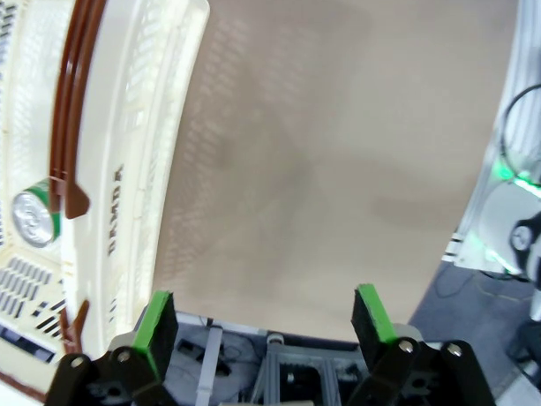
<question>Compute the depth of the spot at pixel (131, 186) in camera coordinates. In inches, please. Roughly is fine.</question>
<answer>9 in</answer>
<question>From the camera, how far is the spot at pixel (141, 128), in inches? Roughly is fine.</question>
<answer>9 in</answer>
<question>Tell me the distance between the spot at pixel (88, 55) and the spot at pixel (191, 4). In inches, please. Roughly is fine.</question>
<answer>7 in</answer>
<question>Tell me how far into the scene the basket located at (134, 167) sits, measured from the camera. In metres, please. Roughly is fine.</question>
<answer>0.23 m</answer>
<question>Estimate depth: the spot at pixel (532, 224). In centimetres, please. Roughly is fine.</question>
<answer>37 cm</answer>
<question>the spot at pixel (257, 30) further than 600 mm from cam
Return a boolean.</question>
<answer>False</answer>
